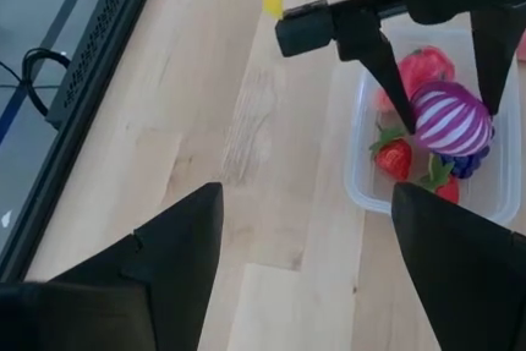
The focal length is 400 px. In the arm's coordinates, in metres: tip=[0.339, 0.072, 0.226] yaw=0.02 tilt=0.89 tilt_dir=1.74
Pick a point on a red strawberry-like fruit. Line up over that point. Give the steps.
Red strawberry-like fruit: pixel (392, 153)
Going straight down, the gripper lands at: (342, 307)
Error right in the image ≈ 0.050 m
Error up in the image ≈ 0.113 m
Image right, in the arm's axes = (cos(yaw), sin(yaw)) = (cos(0.02), sin(0.02)) = (1.000, 0.020)
Image up, in the arm's axes = (-sin(yaw), cos(yaw)) = (-0.020, 1.000)
Move = error right × image right + error up × image up = 0.050 × (1.000, 0.020) + 0.113 × (-0.020, 1.000) = (0.048, 0.114) m
Goal = tip + move = (0.339, 0.072) + (0.048, 0.114) = (0.387, 0.186) m
Distance to move = √(0.048² + 0.114²) = 0.124 m
Lined up already (within 0.02 m)? 0.124 ≥ 0.02, so no
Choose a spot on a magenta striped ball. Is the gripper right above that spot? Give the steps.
Magenta striped ball: pixel (451, 114)
Going straight down, the gripper lands at: (342, 307)
Error right in the image ≈ 0.078 m
Error up in the image ≈ 0.094 m
Image right, in the arm's axes = (cos(yaw), sin(yaw)) = (cos(0.02), sin(0.02)) = (1.000, 0.020)
Image up, in the arm's axes = (-sin(yaw), cos(yaw)) = (-0.020, 1.000)
Move = error right × image right + error up × image up = 0.078 × (1.000, 0.020) + 0.094 × (-0.020, 1.000) = (0.076, 0.096) m
Goal = tip + move = (0.339, 0.072) + (0.076, 0.096) = (0.415, 0.168) m
Distance to move = √(0.076² + 0.096²) = 0.122 m
Lined up (within 0.02 m)? 0.122 ≥ 0.02, so no
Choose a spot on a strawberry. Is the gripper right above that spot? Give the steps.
Strawberry: pixel (438, 181)
Going straight down, the gripper lands at: (342, 307)
Error right in the image ≈ 0.083 m
Error up in the image ≈ 0.086 m
Image right, in the arm's axes = (cos(yaw), sin(yaw)) = (cos(0.02), sin(0.02)) = (1.000, 0.020)
Image up, in the arm's axes = (-sin(yaw), cos(yaw)) = (-0.020, 1.000)
Move = error right × image right + error up × image up = 0.083 × (1.000, 0.020) + 0.086 × (-0.020, 1.000) = (0.081, 0.088) m
Goal = tip + move = (0.339, 0.072) + (0.081, 0.088) = (0.420, 0.160) m
Distance to move = √(0.081² + 0.088²) = 0.120 m
Lined up (within 0.02 m)? 0.120 ≥ 0.02, so no
